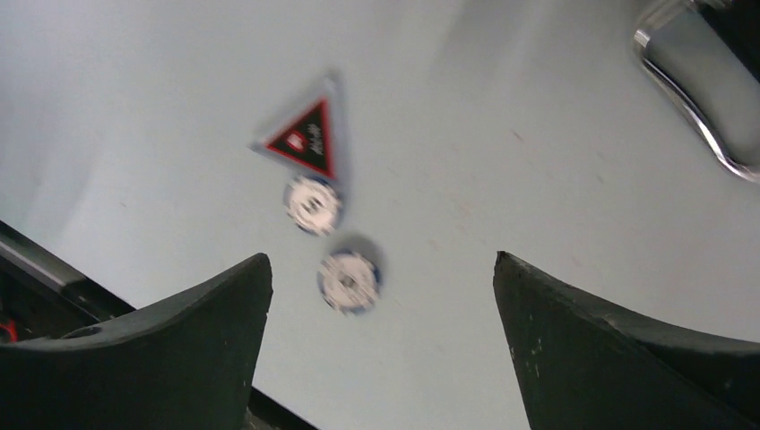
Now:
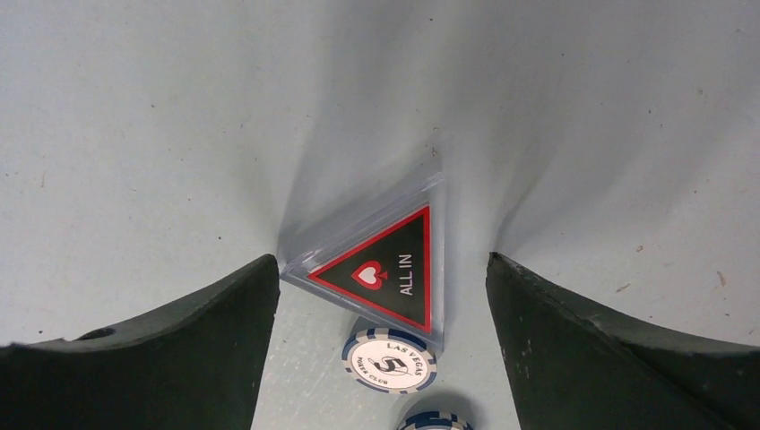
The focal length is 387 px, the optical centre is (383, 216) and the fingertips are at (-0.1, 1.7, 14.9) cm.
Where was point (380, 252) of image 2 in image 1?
[301, 126]
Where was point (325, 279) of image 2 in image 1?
[273, 146]
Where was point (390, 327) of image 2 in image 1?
[309, 175]
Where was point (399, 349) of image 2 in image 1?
[316, 190]
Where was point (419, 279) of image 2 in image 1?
[324, 144]
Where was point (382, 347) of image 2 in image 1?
[306, 190]
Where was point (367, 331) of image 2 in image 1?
[297, 180]
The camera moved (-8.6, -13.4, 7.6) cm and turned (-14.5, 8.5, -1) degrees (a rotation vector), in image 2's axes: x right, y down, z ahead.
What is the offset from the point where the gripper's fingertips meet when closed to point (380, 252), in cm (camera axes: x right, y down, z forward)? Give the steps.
Same point in image 1: (301, 126)
Lens distortion: small
Corrected for the turn = (301, 126) rotated by (14.5, -8.5, 1) degrees = (229, 4)
Shift in y = 4 − 252 = -248 px
Pixels from centre = 4 − 216 = -212 px
Depth = (focal length × move down − pixels from centre × move ahead) ÷ shift = (387 × (-13.4) − (-212) × 7.6) ÷ (-248) = (-5185.8 − (-1611.2)) ÷ (-248) = -3574.6 ÷ (-248) = 14.4 cm
Right of the camera = (x − centre x) × depth ÷ focal length = (380 − 383) × 14.4 ÷ 387 = -0.1 cm
Down from the camera = (y − centre y) × depth ÷ focal length = (252 − 216) × 14.4 ÷ 387 = 1.3 cm
Offset = (right, down, depth) − fingertips = (-0.1, 1.3, 14.4) − (-0.1, 1.7, 14.9) = (0.0, -0.4, -0.5) cm
Between the fingers? yes
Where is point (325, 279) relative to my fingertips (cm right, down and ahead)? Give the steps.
Same point in image 1: (273, 146)
Lens distortion: small
Corrected for the turn = (273, 146) rotated by (14.5, -8.5, 1) degrees = (197, 27)
Shift in y = 27 − 279 = -252 px
Pixels from centre = 27 − 216 = -189 px
Depth = (focal length × move down − pixels from centre × move ahead) ÷ shift = (387 × (-13.4) − (-189) × 7.6) ÷ (-252) = (-5185.8 − (-1436.4)) ÷ (-252) = -3749.4 ÷ (-252) = 14.9 cm
Right of the camera = (x − centre x) × depth ÷ focal length = (325 − 383) × 14.9 ÷ 387 = -2.2 cm
Down from the camera = (y − centre y) × depth ÷ focal length = (279 − 216) × 14.9 ÷ 387 = 2.4 cm
Offset = (right, down, depth) − fingertips = (-2.2, 2.4, 14.9) − (-0.1, 1.7, 14.9) = (-2.1, 0.7, 0.0) cm
Between the fingers? maybe
